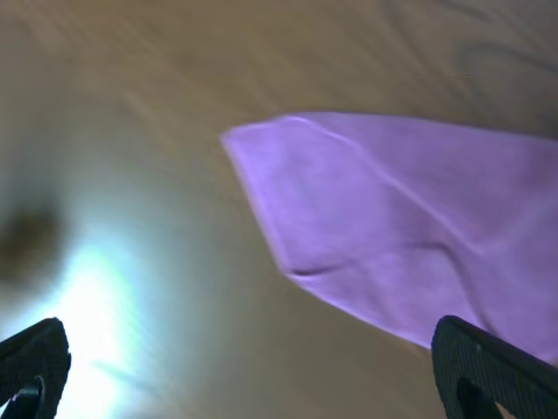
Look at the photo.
the surface at 161,51 distance to camera (m) = 0.35
est. distance the surface at 161,51 to the surface at 216,189 (m) = 0.14
the surface at 287,224 camera depth (m) = 0.35
point-to-point distance the surface at 240,26–the surface at 330,198 (m) = 0.19
